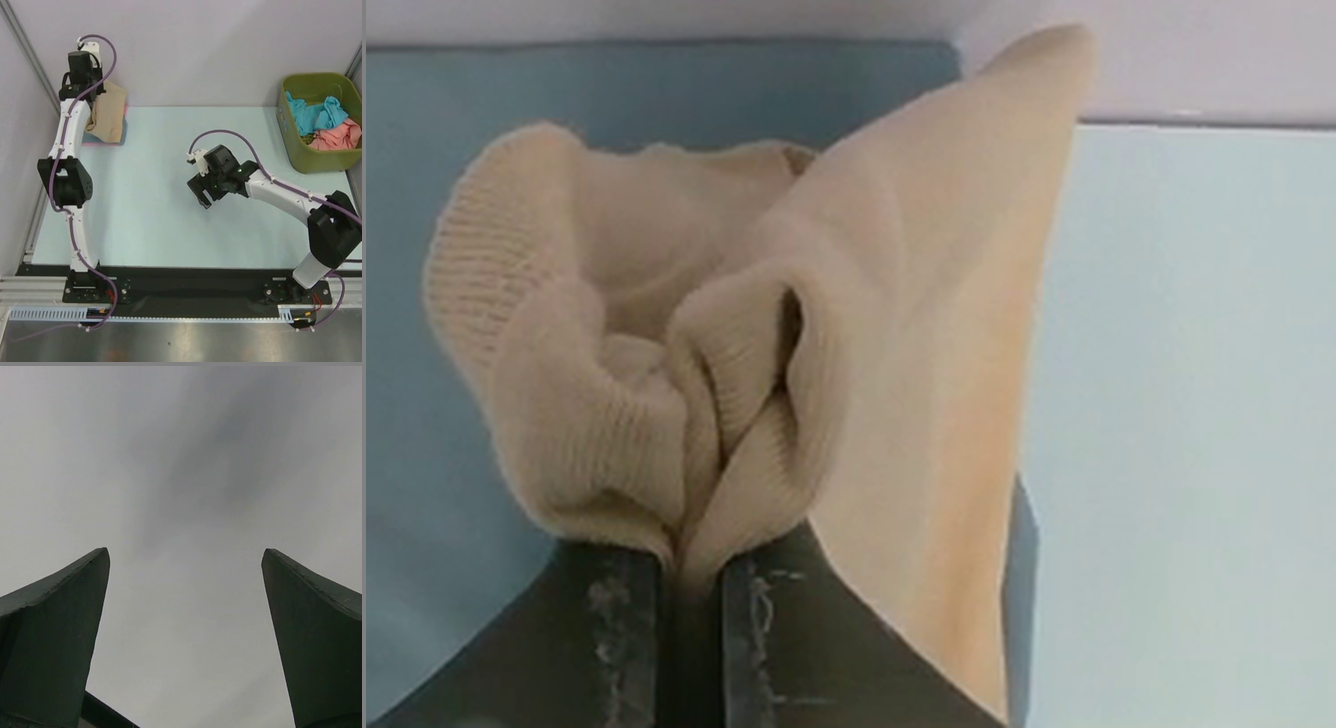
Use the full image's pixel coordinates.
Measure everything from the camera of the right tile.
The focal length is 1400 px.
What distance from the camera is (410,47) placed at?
38.9cm

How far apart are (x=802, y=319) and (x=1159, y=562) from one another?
0.296 m

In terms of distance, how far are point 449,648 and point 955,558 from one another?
0.205 metres

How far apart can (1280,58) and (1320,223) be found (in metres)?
0.060

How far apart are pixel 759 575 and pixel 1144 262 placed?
0.328m

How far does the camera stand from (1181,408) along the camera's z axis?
409mm

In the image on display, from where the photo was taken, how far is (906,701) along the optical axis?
86mm

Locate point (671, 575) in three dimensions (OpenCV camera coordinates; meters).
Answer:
(-0.014, 0.017, 0.109)

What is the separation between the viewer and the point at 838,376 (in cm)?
12.2

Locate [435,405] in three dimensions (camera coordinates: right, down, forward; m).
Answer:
(-0.112, 0.011, 0.368)

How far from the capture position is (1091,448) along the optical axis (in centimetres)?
40.6

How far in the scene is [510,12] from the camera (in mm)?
366

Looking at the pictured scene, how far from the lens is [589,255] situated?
13.2 cm

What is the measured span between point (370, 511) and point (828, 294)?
0.896 feet

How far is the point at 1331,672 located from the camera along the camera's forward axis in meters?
0.391

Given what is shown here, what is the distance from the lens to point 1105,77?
1.310 ft

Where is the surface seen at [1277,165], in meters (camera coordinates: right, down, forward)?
(0.125, -0.059, 0.426)
